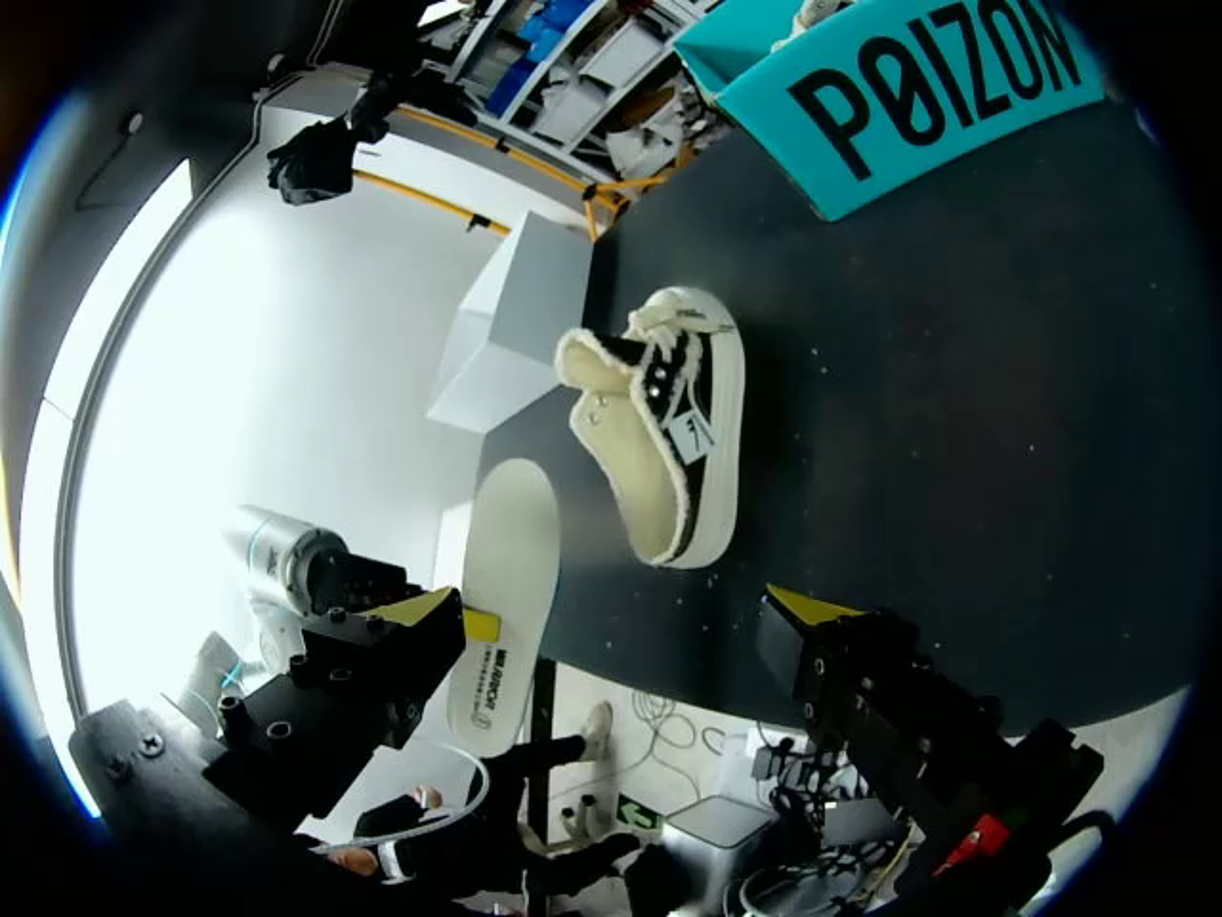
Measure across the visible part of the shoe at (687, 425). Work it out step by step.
Physical span: about 12.5 cm
Endpoints: (601, 465), (741, 401)
Span in the image = sqrt((741 - 601)^2 + (465 - 401)^2) = 154 px
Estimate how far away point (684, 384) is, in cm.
30.0
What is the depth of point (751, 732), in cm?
78.9
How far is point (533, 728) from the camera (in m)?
1.562
